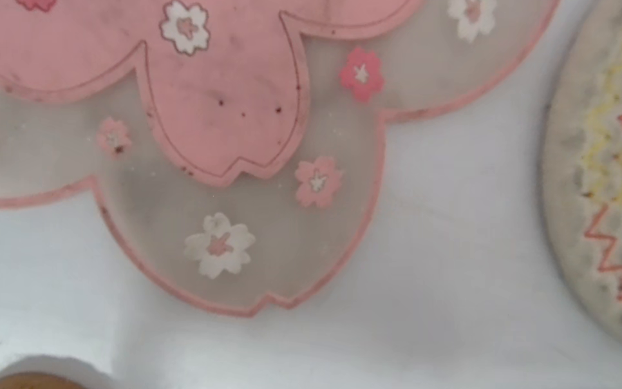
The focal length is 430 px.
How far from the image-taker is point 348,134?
0.322 ft

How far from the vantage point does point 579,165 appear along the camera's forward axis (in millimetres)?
103

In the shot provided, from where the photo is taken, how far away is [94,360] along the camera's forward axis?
10.2 cm

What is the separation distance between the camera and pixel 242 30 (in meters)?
0.09

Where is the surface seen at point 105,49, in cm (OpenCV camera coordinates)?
(-4.4, -2.9, 9.0)

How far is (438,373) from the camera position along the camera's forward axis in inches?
4.39

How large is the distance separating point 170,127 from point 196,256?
0.091 feet

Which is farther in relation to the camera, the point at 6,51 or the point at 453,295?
the point at 453,295

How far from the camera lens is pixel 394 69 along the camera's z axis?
0.10 meters

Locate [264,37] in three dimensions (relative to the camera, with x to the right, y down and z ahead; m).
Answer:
(-0.010, -0.032, 0.093)

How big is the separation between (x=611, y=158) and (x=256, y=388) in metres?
0.10

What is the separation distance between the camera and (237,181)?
97 mm

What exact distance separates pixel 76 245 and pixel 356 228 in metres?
0.06

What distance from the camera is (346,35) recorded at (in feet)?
0.31

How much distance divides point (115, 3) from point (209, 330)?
7.1cm

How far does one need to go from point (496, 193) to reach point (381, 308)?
0.04 meters

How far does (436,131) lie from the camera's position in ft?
0.33

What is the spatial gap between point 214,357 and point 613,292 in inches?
3.88

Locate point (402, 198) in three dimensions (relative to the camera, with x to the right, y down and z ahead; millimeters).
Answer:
(21, 1, 103)
